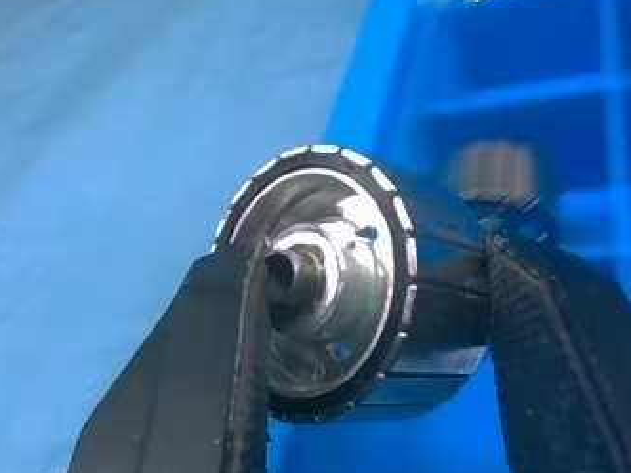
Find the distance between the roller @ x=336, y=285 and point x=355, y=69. 12.0 cm.
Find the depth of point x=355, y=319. 9.1 cm.
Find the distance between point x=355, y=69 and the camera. 20.1 cm.
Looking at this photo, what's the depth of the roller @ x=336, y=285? 9.3 cm.
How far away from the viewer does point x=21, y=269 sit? 31.0 cm.
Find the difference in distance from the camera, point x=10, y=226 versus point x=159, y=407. 27.2 cm.
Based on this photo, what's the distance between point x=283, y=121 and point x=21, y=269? 12.6 cm.
